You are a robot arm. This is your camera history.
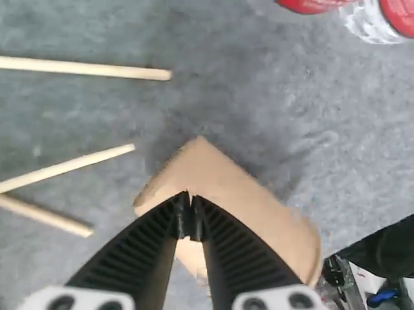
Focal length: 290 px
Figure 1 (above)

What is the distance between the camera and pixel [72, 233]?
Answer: 18.4 centimeters
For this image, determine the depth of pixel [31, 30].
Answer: 15.0 centimeters
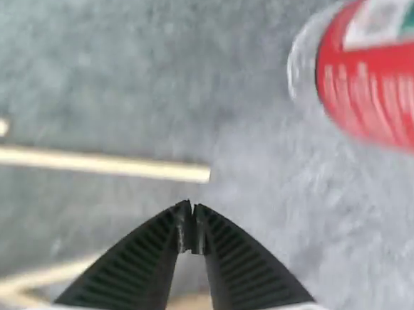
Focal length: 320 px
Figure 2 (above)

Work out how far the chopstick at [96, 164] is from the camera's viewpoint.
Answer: 15.6 centimeters
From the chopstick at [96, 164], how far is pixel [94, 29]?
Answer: 6.0 centimeters
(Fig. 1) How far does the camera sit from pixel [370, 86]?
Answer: 20.0 centimeters
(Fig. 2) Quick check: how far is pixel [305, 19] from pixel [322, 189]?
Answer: 9.2 centimeters
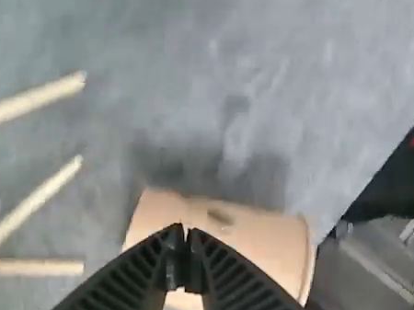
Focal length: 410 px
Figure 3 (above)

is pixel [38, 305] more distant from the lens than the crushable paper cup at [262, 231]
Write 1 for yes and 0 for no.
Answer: 1
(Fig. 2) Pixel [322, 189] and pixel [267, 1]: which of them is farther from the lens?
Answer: Pixel [322, 189]
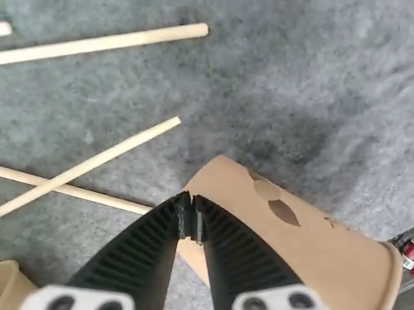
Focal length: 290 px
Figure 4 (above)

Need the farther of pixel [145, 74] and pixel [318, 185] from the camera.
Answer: Pixel [318, 185]
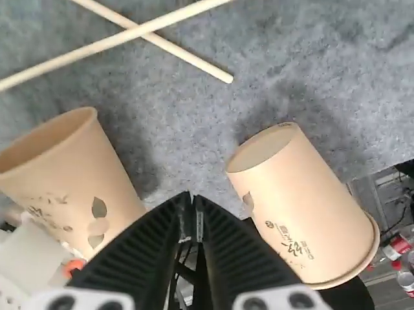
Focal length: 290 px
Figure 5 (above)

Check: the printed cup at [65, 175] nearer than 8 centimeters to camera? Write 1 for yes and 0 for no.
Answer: 0
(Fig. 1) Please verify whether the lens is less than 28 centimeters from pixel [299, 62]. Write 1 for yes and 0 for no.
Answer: 1
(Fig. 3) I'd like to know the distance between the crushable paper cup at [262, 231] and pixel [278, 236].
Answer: 0.8 centimeters
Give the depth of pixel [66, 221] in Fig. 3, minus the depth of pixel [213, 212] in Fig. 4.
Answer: 12.0 centimeters
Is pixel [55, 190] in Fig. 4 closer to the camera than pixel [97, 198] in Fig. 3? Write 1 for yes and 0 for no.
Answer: 1
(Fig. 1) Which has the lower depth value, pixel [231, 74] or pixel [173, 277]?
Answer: Pixel [231, 74]
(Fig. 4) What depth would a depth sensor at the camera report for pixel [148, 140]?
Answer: 16.6 centimeters
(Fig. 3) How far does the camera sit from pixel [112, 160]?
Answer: 24.0 centimeters
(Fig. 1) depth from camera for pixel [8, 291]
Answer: 18.6 centimeters
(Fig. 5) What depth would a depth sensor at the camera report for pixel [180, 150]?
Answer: 21.5 centimeters
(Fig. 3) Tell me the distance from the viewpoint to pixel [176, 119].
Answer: 24.4 centimeters
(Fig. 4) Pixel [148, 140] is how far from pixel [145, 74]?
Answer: 3.6 centimeters
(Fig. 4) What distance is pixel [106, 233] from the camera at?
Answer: 19.0 centimeters
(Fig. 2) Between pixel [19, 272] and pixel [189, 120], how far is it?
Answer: 11.7 centimeters
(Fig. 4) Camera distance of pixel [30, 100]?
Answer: 15.6 centimeters
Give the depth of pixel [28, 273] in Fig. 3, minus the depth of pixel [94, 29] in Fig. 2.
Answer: 9.2 centimeters
